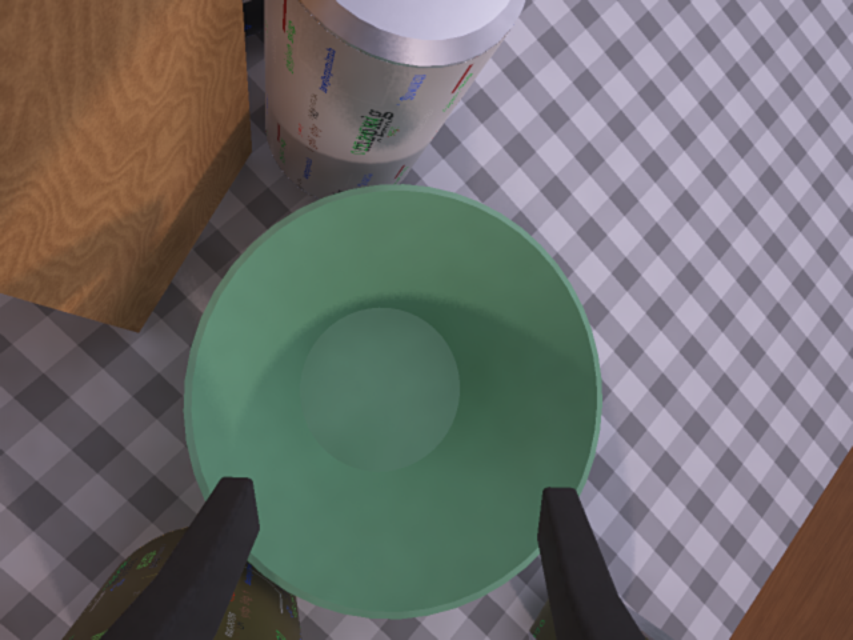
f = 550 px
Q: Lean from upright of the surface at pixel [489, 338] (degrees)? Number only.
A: 36
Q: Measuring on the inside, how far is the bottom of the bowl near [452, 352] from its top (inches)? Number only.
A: 2.1
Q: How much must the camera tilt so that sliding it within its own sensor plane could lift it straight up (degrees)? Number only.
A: 73
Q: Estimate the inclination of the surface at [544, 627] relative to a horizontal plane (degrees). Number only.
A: 78
